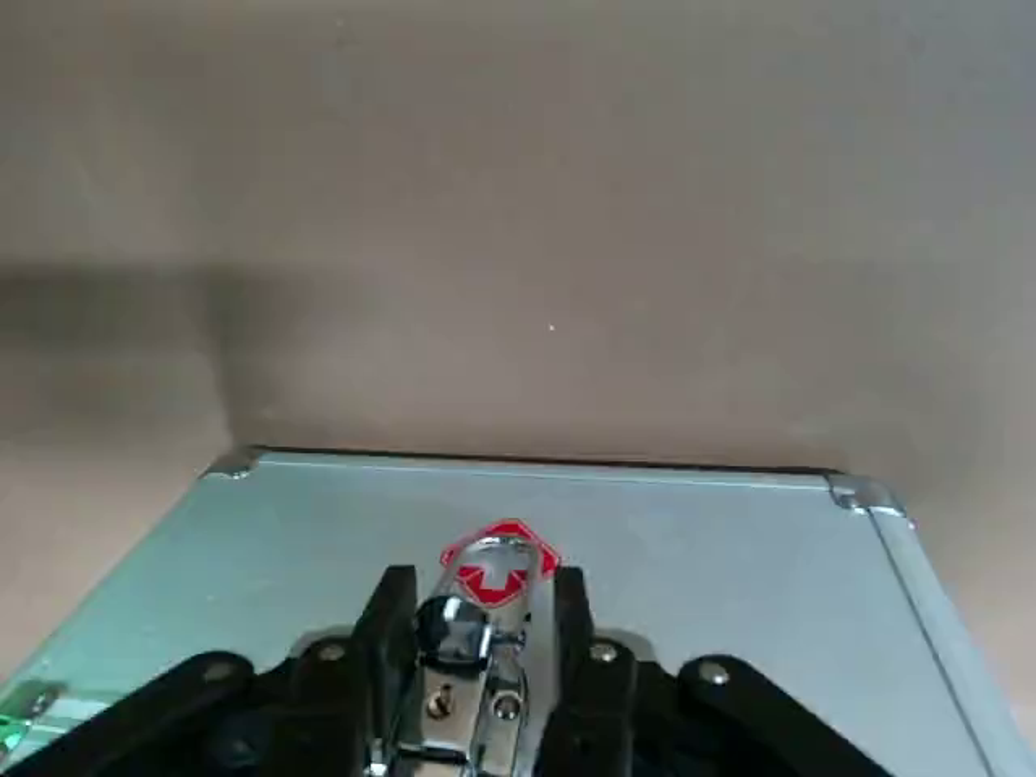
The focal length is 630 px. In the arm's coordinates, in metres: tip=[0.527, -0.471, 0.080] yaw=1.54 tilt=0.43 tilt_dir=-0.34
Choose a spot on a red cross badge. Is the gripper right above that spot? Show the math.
Red cross badge: at (499, 559)
Where the gripper would land: (491, 587)
Error right in the picture ≈ 0.000 m
Error up in the picture ≈ 0.000 m
Picture right, in the arm's axes = (cos(yaw), sin(yaw)) = (cos(1.54), sin(1.54)) = (0.031, 1.000)
Picture up, in the arm's axes = (-sin(yaw), cos(yaw)) = (-1.000, 0.031)
Move = error right × picture right + error up × picture up = 0.000 × (0.031, 1.000) + 0.000 × (-1.000, 0.031) = (0.000, 0.000) m
New position = tip + move = (0.527, -0.471) + (0.000, 0.000) = (0.527, -0.471) m
Distance to move = √(0.000² + 0.000²) = 0.000 m
Lined up (within 0.02 m)? 0.000 < 0.02, so yes
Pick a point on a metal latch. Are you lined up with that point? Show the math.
Metal latch: at (462, 649)
Where the gripper would land: (491, 587)
Error right in the picture ≈ 0.000 m
Error up in the picture ≈ 0.011 m (measured in the arm's xy plane; from this camera angle, the point appears below the landing spot)
Picture right, in the arm's axes = (cos(yaw), sin(yaw)) = (cos(1.54), sin(1.54)) = (0.031, 1.000)
Picture up, in the arm's axes = (-sin(yaw), cos(yaw)) = (-1.000, 0.031)
Move = error right × picture right + error up × picture up = 0.000 × (0.031, 1.000) + 0.011 × (-1.000, 0.031) = (-0.011, 0.000) m
New position = tip + move = (0.527, -0.471) + (-0.011, 0.000) = (0.516, -0.471) m
Distance to move = √((-0.011)² + 0.000²) = 0.011 m
Lined up (within 0.02 m)? 0.011 < 0.02, so yes
